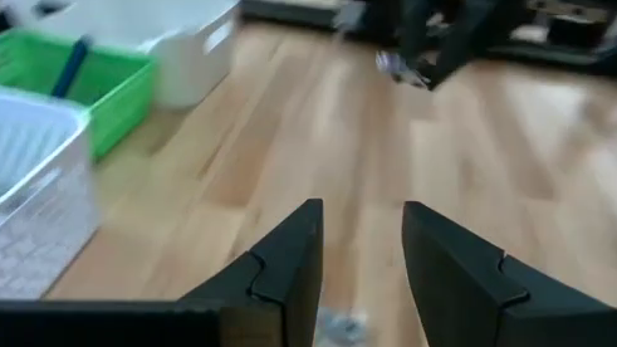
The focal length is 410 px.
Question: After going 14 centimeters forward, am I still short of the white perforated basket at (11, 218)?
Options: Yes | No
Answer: No

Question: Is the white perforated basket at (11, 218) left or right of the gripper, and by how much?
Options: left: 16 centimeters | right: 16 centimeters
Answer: left: 16 centimeters

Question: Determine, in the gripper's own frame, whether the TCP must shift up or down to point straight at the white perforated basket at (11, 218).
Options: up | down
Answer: down

